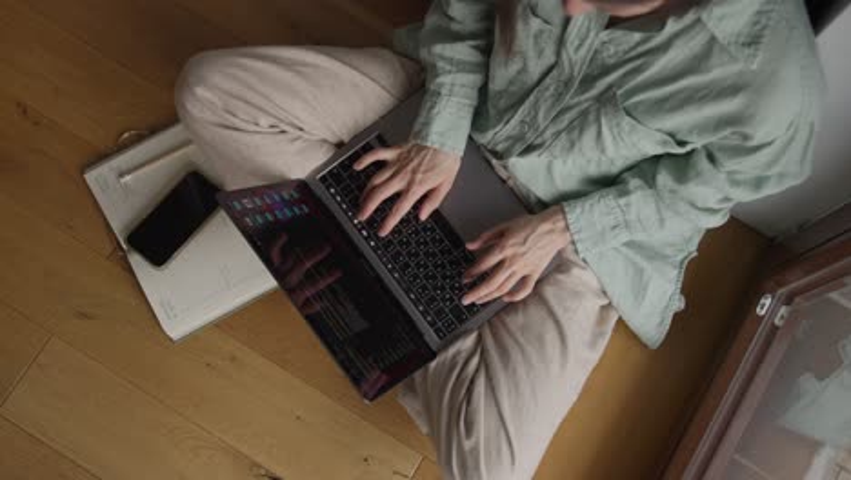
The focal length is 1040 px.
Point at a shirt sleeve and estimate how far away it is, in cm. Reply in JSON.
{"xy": [688, 190], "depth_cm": 126.2}
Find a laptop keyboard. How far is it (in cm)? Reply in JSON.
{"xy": [410, 250], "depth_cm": 136.0}
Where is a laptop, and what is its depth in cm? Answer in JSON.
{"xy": [368, 268], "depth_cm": 136.2}
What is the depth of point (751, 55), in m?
1.13
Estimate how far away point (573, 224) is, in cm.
132.8
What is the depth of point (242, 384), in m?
1.56
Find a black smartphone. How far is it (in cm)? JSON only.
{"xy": [175, 219], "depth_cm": 158.2}
